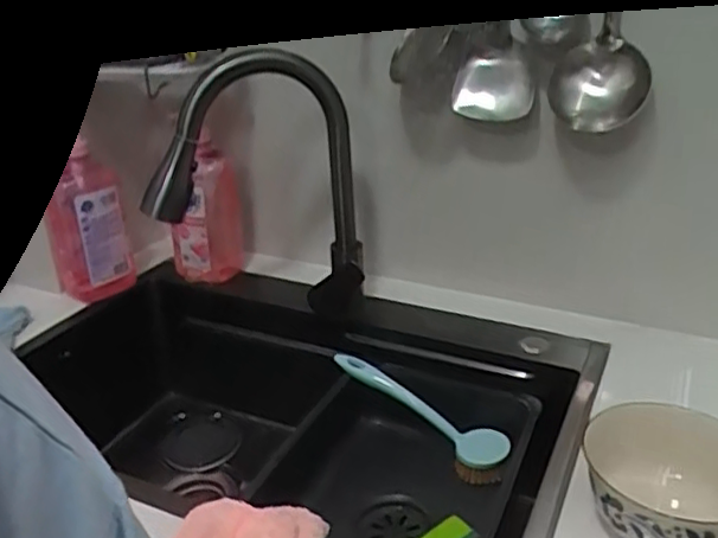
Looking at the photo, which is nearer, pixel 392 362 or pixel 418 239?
pixel 392 362

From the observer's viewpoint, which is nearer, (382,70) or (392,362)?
(382,70)

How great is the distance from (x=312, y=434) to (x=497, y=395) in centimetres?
27.7

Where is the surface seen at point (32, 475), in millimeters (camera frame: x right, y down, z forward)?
(-102, 65, 222)

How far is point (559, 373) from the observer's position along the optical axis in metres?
0.80

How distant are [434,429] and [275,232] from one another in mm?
355

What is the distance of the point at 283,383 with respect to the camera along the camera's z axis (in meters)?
0.98

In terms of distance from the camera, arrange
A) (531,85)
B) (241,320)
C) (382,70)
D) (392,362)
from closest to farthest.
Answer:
(531,85) < (382,70) < (392,362) < (241,320)

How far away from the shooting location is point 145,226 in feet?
3.65

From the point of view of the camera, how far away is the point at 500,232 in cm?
91.5

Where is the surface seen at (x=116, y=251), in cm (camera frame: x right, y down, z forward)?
(-32.7, -2.3, 96.2)

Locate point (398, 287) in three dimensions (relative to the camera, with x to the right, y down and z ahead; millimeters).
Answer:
(52, 24, 932)

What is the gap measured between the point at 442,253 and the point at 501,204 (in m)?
0.15

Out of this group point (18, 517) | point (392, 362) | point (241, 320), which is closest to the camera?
point (18, 517)

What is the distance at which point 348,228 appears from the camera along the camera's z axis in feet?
2.77

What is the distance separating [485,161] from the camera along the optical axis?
84.4 centimetres

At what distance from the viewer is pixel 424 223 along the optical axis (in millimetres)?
1011

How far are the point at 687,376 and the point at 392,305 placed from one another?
378mm

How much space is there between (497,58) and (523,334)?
0.33m

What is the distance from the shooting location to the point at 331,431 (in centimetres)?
96.1

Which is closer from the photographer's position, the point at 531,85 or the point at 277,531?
the point at 277,531

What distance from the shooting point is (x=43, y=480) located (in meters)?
0.23

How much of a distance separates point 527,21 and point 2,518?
0.60 meters
